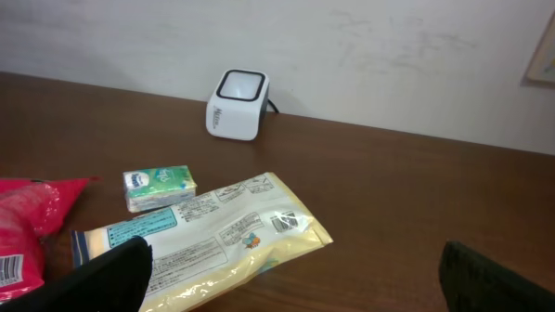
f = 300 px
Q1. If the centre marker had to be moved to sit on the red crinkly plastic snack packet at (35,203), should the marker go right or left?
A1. left

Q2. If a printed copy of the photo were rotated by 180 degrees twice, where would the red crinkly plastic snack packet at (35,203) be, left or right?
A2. left

